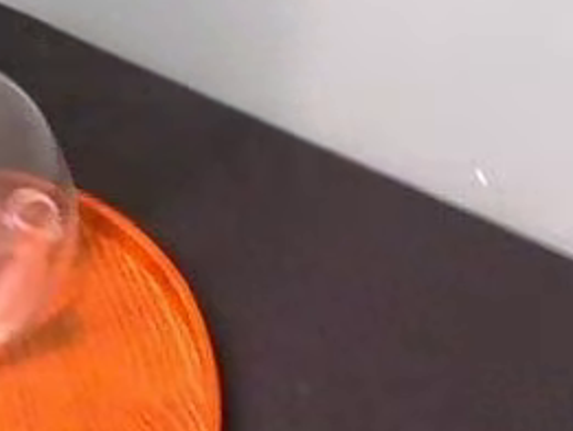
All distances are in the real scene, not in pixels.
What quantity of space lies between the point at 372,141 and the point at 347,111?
1.9 cm

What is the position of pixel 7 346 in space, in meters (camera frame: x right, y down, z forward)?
(-0.104, 0.049, 0.326)

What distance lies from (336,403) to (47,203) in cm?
12.1

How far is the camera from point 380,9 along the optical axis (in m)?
0.391

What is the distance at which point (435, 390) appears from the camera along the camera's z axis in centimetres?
30.8

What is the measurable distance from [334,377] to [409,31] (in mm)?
159

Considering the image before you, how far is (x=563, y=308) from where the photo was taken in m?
0.342

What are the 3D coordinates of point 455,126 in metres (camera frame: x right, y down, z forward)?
(0.075, -0.039, 0.390)

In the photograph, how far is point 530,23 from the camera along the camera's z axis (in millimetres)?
344

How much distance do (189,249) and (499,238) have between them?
0.135 m

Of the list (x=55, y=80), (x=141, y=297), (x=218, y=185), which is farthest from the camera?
(x=55, y=80)

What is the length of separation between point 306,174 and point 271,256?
6.5 centimetres

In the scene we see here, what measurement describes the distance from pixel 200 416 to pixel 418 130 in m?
0.180

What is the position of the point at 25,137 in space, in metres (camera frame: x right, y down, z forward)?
(-0.091, -0.026, 0.314)

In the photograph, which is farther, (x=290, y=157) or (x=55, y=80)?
(x=55, y=80)

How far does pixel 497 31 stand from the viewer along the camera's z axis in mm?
356

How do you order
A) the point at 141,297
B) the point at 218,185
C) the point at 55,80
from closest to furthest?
the point at 141,297, the point at 218,185, the point at 55,80

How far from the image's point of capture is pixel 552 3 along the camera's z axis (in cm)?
33.4

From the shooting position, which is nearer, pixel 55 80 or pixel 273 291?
pixel 273 291

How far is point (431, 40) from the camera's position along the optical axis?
380 mm

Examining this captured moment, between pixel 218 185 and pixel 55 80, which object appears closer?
pixel 218 185

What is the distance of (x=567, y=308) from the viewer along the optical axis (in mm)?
342

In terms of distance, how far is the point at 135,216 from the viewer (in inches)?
15.75
